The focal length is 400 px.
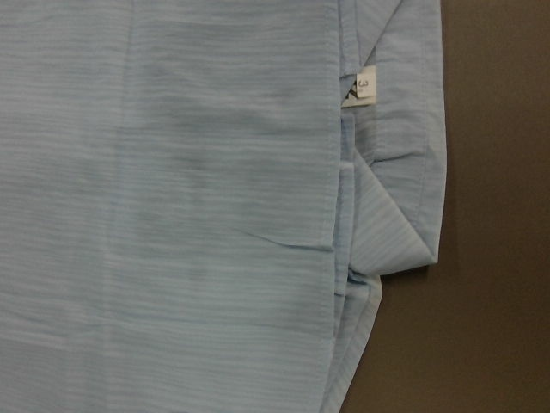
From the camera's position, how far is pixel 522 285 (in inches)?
9.17

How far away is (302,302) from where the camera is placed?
25.0 cm

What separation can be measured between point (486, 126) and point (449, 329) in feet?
0.41

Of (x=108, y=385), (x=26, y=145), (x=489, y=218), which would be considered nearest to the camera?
(x=489, y=218)

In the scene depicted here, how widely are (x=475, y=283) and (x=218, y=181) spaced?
17.2 centimetres

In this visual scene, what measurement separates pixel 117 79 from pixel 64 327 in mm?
177

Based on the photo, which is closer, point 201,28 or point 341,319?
point 341,319

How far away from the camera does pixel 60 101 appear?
287 mm

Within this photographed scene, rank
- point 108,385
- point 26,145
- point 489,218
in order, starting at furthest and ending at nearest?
point 26,145 > point 108,385 > point 489,218

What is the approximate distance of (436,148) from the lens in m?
0.24

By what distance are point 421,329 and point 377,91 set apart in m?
0.15

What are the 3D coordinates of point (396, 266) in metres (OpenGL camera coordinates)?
(0.072, -0.036, -0.236)

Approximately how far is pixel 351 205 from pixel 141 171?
14.4cm

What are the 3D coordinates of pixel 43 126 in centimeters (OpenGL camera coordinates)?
(-16.9, 5.7, -28.7)

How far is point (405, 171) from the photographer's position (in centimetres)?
24.6

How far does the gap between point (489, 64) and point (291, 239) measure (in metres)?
0.16

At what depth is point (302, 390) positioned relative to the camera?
248 mm

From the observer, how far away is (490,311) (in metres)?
0.23

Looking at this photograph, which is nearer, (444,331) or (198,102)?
(444,331)

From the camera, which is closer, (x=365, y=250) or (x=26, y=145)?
(x=365, y=250)

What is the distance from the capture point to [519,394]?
0.23 metres

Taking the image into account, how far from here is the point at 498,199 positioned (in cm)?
23.8

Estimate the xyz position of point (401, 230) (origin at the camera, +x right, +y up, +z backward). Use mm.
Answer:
(75, -15, -237)
